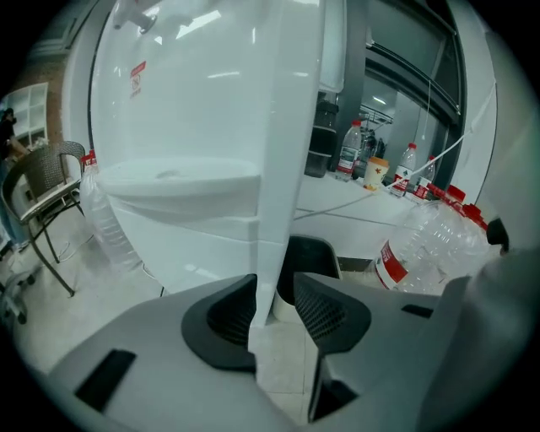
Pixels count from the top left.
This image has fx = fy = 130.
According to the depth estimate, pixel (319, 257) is 0.41 metres from the camera.
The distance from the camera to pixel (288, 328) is 0.32 metres.
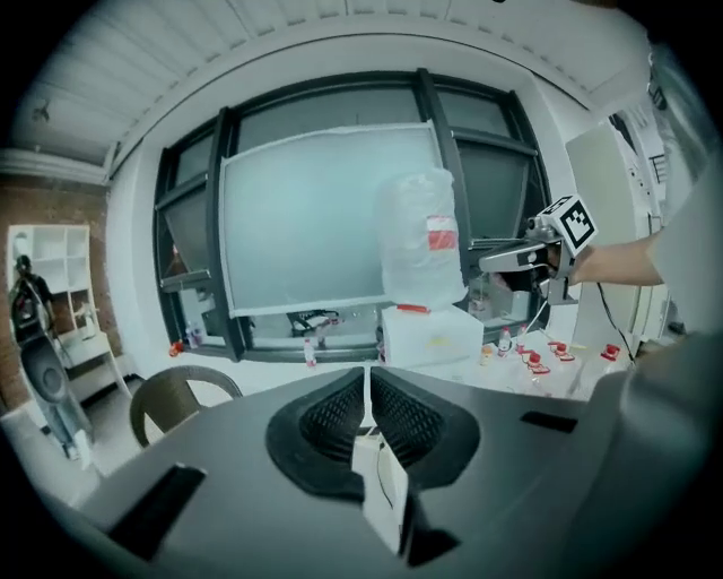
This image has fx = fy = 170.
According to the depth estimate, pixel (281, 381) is 0.95 metres from the camera.
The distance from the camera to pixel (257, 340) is 1.29 metres.
